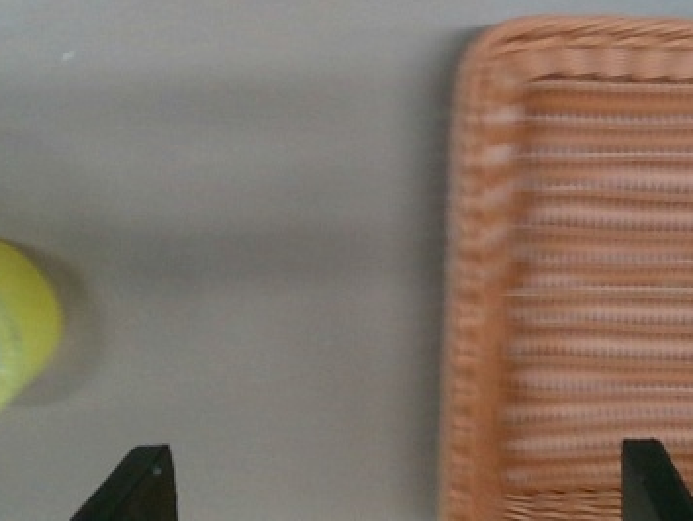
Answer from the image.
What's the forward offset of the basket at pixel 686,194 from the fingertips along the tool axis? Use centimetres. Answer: 29.6
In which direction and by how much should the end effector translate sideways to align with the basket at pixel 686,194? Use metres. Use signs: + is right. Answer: +0.157
